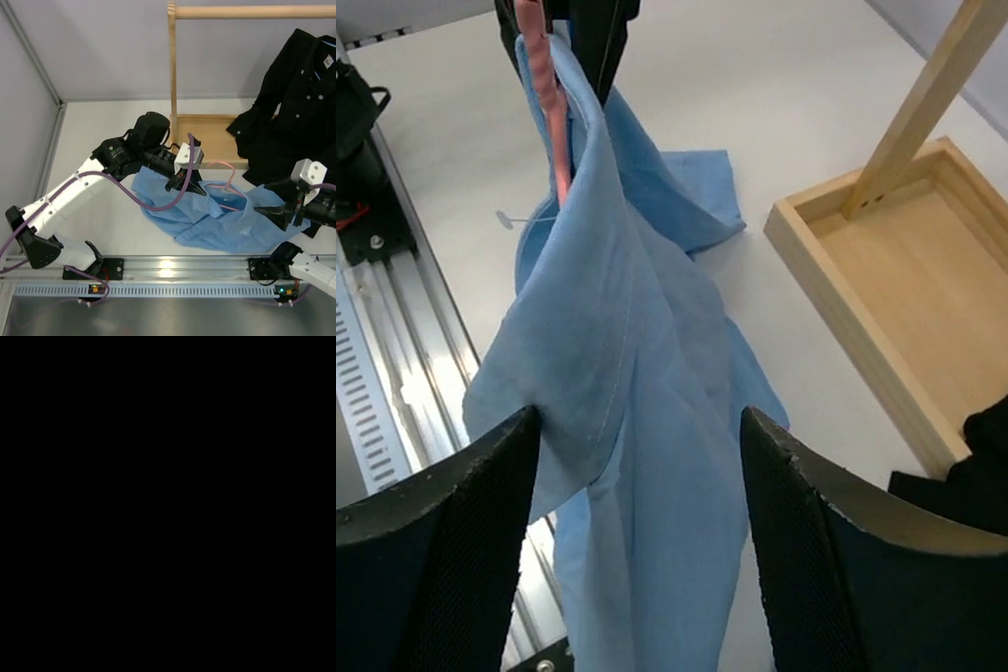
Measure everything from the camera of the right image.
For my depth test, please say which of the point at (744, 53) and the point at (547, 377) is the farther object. the point at (744, 53)
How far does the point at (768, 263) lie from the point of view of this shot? approximately 23.8 inches
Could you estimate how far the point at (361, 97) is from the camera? approximately 19.5 inches
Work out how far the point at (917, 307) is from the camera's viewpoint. approximately 23.3 inches
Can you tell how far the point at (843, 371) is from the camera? approximately 21.9 inches
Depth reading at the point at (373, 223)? approximately 22.4 inches
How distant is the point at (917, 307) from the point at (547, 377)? approximately 21.2 inches
